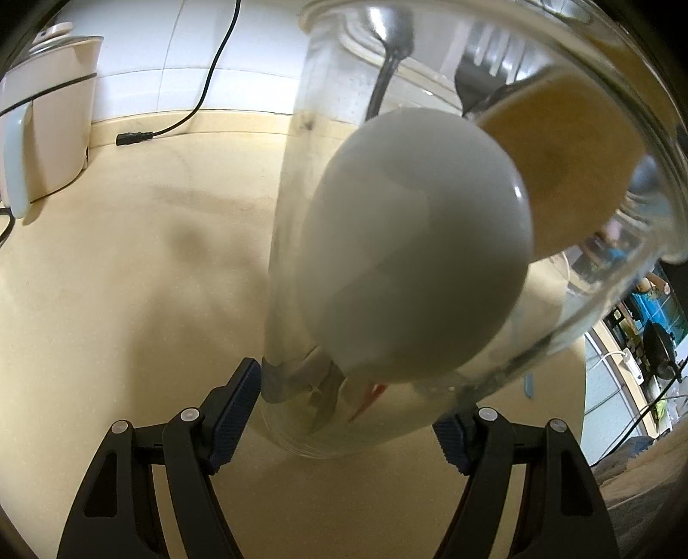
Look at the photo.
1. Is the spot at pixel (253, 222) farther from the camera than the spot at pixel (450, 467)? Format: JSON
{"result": true}
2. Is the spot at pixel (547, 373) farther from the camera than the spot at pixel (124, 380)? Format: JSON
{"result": true}
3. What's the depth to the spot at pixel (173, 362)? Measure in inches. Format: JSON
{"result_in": 4.7}
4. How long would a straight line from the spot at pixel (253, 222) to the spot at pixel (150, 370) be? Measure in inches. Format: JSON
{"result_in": 6.2}
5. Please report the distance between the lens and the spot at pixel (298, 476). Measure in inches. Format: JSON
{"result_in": 4.1}
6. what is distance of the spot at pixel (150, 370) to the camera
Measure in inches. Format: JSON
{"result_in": 4.4}
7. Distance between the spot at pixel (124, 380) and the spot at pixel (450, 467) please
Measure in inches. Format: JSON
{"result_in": 7.6}
